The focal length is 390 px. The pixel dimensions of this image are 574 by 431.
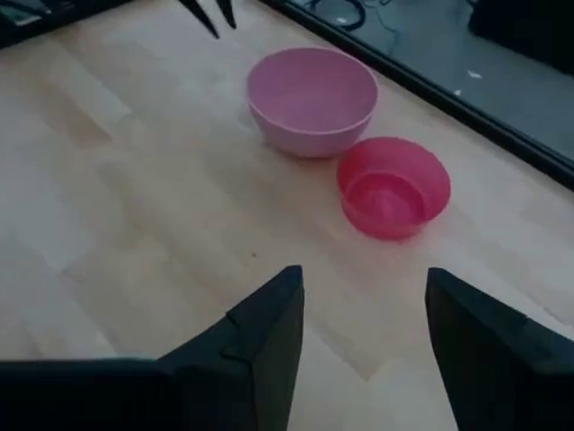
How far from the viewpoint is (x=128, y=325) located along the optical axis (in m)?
0.36

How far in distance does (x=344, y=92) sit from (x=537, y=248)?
28.4 centimetres

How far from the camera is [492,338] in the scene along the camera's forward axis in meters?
0.06

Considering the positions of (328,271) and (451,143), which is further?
(451,143)

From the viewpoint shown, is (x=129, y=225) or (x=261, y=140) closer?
(x=129, y=225)

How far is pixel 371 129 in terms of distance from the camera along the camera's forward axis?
49.9 centimetres

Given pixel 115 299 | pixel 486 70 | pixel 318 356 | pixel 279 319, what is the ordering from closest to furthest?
pixel 279 319, pixel 318 356, pixel 115 299, pixel 486 70

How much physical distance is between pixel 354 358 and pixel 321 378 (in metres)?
0.03

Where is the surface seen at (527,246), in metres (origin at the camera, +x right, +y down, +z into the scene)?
(0.263, 0.033, 0.401)

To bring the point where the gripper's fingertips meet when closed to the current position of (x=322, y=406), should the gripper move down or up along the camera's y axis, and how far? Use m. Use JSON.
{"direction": "down", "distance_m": 0.138}

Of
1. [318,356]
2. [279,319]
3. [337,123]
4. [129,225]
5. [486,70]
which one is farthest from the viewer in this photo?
[486,70]

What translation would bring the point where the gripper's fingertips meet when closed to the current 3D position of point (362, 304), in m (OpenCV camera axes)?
(0.052, 0.066, 0.261)

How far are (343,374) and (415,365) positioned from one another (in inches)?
2.54

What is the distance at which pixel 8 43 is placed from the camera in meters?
0.59

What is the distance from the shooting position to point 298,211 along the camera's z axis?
0.43 m

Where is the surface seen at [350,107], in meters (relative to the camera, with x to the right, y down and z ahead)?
(0.078, -0.131, 0.469)

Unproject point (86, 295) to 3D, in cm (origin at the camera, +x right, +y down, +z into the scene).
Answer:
(-18.4, 7.4, 37.9)

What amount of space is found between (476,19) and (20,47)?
2173 mm

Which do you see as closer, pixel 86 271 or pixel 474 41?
pixel 86 271

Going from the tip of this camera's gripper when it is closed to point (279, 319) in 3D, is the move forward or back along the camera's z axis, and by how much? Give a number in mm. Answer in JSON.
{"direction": "back", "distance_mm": 32}

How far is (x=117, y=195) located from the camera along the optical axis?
1.454 ft

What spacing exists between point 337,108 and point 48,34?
0.45 m

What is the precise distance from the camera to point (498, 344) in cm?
6.2

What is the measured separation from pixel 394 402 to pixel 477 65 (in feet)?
6.66

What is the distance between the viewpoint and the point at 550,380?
5.0cm

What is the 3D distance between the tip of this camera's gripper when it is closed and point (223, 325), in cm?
4.7

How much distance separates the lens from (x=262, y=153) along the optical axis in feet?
1.56
